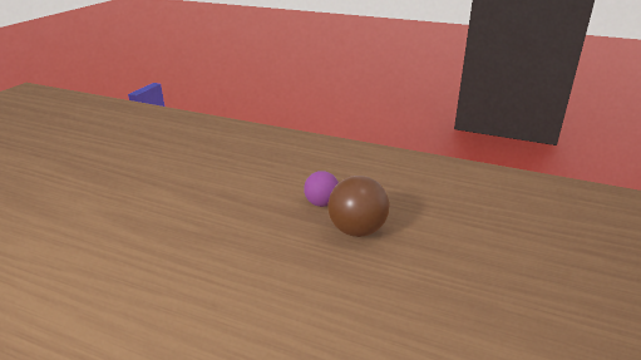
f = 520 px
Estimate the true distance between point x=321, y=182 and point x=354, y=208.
3.2 inches
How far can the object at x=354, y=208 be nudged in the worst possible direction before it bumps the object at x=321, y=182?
0.7 inches
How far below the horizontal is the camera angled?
29°
